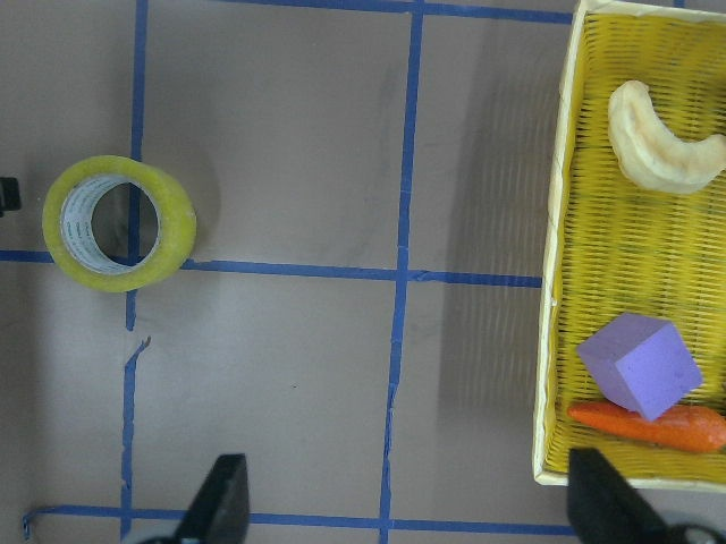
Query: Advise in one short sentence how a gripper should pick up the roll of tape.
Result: Pinch the ring's wall with one finger inside the hole and one outside.
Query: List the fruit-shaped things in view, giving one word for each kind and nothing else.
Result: Banana
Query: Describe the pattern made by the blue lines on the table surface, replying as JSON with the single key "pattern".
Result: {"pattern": "grid"}
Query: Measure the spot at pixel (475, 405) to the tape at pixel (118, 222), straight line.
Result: 36.5 cm.
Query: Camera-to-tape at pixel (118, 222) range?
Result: 47.1 cm.
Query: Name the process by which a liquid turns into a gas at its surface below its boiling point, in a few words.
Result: Evaporation
